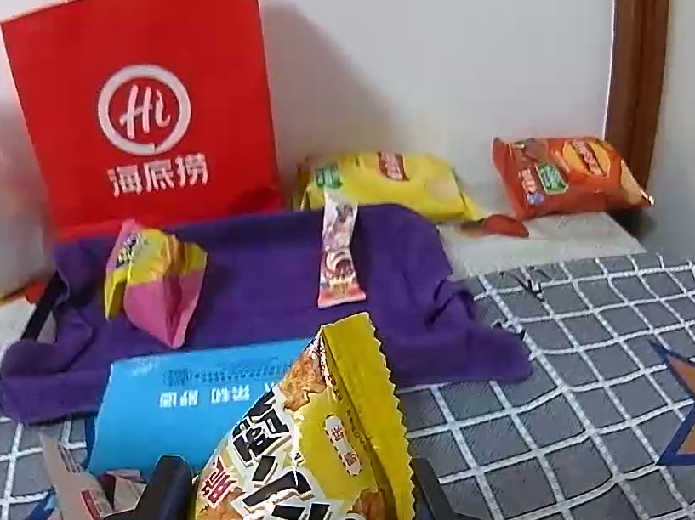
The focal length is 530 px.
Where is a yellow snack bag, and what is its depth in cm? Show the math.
Pixel: (418, 182)
Endpoints: (297, 176), (462, 191)
Size in pixels = √((462 − 297)² + (191 − 176)²) = 166 px
True size ≈ 17.1 cm
Distance from the camera = focal length × true size / size in pixels = 530 × 17.1 / 166 = 54.6 cm
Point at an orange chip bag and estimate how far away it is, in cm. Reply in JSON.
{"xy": [546, 174], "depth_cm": 51.7}
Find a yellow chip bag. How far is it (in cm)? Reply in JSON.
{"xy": [300, 516], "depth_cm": 9.1}
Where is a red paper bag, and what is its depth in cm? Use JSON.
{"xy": [145, 90], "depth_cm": 40.0}
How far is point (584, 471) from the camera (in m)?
0.28
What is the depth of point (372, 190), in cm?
49.9
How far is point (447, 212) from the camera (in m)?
0.50
